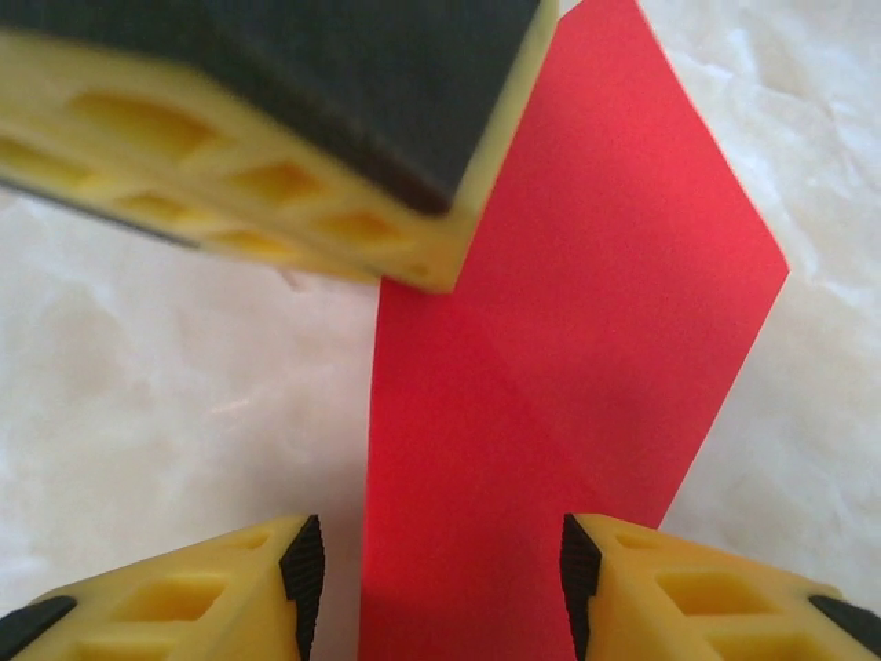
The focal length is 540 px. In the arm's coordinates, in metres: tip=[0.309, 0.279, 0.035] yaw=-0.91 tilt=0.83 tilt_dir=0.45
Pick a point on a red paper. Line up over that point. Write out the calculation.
Red paper: at (545, 391)
Going straight down, the gripper lands at: (418, 540)
Error right in the picture: about 0.031 m
Error up in the picture: about 0.034 m
Picture right, in the arm's axes = (cos(yaw), sin(yaw)) = (cos(-0.91), sin(-0.91)) = (0.614, -0.790)
Picture up, in the arm's axes = (-sin(yaw), cos(yaw)) = (0.790, 0.614)
Move = error right * picture right + error up * picture up = 0.031 * (0.614, -0.790) + 0.034 * (0.790, 0.614) = (0.046, -0.004) m
Target = tip + move = (0.309, 0.279) + (0.046, -0.004) = (0.355, 0.275) m
Distance to move = sqrt(0.046^2 + (-0.004)^2) = 0.046 m
Lined up already (within 0.02 m)? 0.046 >= 0.02, so no
